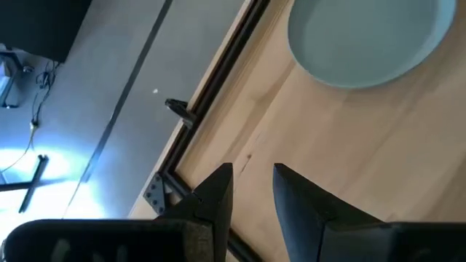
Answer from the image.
Input: What left-right and up-down translation of the end effector aligns it with the grey-blue plate at (x=361, y=40), leaving depth alone?
Options: right by 0.159 metres, down by 0.065 metres | right by 0.159 metres, up by 0.065 metres | left by 0.159 metres, up by 0.065 metres | left by 0.159 metres, down by 0.065 metres
Output: right by 0.159 metres, up by 0.065 metres
Input: How much more must the gripper move forward for its fingers to be level with the grey-blue plate at (x=361, y=40)?
Options: 0.147 metres | 0.241 metres
Output: 0.241 metres
